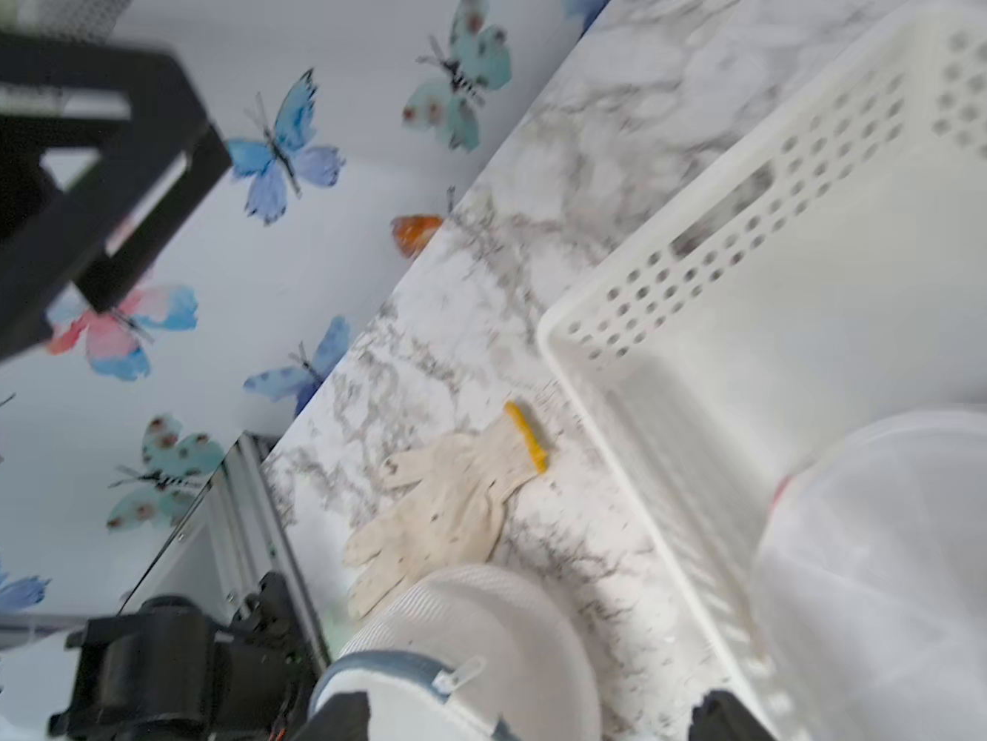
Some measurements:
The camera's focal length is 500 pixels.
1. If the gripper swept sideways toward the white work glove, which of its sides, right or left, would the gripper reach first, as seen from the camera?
right
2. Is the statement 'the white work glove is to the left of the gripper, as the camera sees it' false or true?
true
